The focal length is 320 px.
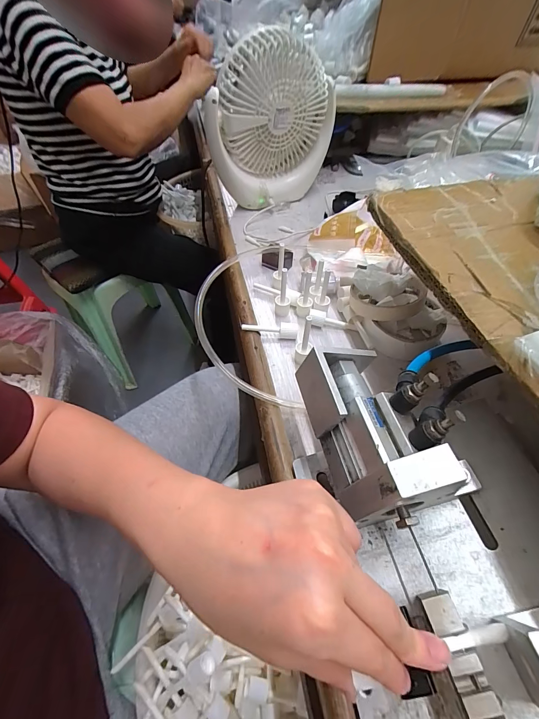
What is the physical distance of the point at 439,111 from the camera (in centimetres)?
61.7

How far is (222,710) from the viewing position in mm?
301

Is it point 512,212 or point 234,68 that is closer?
point 512,212

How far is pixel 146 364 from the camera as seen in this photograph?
1.41 meters

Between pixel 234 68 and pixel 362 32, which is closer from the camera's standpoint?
pixel 234 68

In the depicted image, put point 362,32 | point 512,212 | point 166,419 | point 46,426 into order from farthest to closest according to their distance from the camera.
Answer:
1. point 362,32
2. point 166,419
3. point 512,212
4. point 46,426

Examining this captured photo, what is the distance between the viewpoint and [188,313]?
1.19m

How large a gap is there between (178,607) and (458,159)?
724 millimetres

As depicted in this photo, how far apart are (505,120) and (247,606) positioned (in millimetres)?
833

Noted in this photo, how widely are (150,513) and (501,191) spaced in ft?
1.34

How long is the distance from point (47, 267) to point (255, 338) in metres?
0.79

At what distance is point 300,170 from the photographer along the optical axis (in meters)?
0.54

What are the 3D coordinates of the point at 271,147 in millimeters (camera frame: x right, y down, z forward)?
(3, -330, 495)

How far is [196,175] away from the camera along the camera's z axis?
0.97 m

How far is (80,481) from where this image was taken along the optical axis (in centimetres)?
21.7

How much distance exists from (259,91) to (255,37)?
6.1 centimetres

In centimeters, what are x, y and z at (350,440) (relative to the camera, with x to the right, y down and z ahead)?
(5.4, 5.5, 21.5)

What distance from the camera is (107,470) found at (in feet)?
0.69

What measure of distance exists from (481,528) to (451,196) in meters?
0.29

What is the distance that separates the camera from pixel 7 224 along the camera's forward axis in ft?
4.77

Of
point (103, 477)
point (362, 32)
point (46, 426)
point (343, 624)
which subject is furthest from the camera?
point (362, 32)

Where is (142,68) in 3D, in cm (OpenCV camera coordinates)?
(-28.6, -65.8, 71.8)

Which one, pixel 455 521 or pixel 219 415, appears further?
pixel 219 415
